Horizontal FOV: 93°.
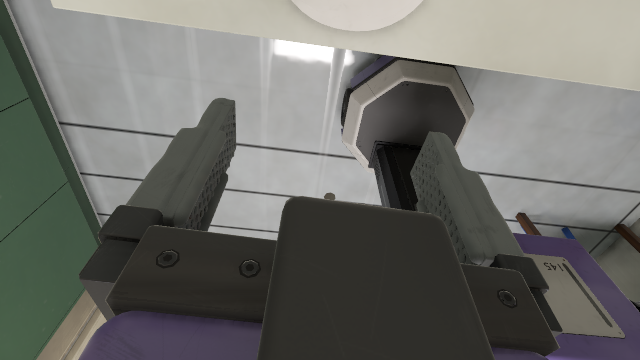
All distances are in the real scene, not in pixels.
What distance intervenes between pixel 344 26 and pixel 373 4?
50mm

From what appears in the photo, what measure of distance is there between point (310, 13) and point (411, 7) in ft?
0.48

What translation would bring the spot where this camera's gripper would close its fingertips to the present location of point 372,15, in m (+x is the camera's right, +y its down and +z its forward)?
(0.071, -0.218, 0.286)

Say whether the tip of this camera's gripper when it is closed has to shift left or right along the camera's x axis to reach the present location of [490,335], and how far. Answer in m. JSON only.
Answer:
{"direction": "right", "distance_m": 0.031}

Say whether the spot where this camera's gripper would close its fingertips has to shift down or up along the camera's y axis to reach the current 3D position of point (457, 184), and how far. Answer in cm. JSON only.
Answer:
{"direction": "down", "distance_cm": 2.3}

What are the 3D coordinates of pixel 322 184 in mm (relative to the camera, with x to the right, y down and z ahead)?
(14, 25, 1663)

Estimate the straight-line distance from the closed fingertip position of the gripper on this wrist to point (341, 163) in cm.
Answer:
142.7

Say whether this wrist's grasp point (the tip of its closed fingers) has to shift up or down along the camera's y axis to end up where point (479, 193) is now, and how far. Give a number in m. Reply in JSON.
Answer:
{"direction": "down", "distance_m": 0.026}

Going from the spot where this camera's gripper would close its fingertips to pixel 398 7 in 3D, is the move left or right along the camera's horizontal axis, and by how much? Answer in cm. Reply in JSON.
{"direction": "right", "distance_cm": 10.8}

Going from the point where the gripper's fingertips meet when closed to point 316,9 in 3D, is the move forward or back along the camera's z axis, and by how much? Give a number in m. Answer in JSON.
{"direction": "forward", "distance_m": 0.284}

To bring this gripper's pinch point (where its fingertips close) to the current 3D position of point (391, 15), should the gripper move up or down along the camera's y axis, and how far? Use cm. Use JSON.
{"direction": "up", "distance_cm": 21.9}

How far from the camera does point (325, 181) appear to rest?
1650 millimetres

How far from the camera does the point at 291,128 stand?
4.796 feet

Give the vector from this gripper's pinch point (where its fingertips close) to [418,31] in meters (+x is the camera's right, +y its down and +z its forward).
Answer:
(0.147, -0.208, 0.312)

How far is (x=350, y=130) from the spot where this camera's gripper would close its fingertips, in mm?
1080

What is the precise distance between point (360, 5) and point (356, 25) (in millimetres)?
29

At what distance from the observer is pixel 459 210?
11.1 centimetres

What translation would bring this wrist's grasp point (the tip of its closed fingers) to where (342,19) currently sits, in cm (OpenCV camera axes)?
(2.8, -21.5, 29.2)

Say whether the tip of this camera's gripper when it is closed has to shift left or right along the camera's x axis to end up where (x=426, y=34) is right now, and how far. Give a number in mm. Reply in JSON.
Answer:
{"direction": "right", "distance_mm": 160}

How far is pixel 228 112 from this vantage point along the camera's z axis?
13.5 cm
